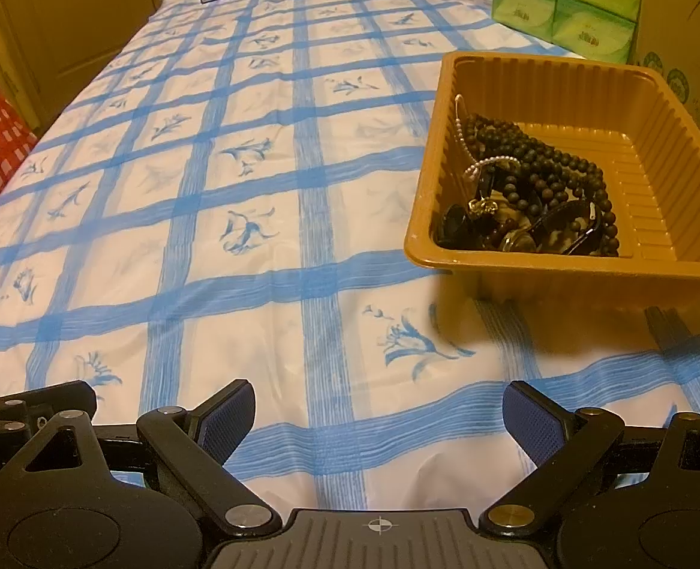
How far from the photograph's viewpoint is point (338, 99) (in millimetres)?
463

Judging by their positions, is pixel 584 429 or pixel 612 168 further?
pixel 612 168

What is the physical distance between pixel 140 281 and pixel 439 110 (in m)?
0.261

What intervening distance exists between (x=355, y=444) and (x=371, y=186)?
20.9cm

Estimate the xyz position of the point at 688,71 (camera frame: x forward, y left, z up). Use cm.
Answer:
(32.4, -34.6, 22.1)

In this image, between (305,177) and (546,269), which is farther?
(305,177)

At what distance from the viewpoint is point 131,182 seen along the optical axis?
0.414 meters

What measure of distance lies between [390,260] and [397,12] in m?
0.583

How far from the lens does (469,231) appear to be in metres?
0.237

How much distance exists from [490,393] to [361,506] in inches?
3.52

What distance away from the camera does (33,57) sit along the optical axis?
1.617m

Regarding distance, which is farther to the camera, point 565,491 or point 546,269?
point 546,269

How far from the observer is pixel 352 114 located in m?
0.436

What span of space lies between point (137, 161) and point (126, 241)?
0.136m

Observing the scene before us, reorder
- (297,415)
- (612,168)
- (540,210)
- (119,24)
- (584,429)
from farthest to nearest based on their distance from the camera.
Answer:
(119,24) → (612,168) → (540,210) → (297,415) → (584,429)

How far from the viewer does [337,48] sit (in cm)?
56.9

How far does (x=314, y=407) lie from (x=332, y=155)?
236mm

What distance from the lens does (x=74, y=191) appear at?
426 mm

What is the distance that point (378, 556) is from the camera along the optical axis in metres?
0.050

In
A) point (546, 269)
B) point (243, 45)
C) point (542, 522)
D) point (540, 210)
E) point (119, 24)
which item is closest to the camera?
point (542, 522)

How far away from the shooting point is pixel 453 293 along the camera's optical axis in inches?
10.81

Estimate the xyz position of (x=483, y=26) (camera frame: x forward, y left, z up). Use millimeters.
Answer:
(583, -198, 395)

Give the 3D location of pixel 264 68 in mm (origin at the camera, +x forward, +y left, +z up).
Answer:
(554, 121, 292)
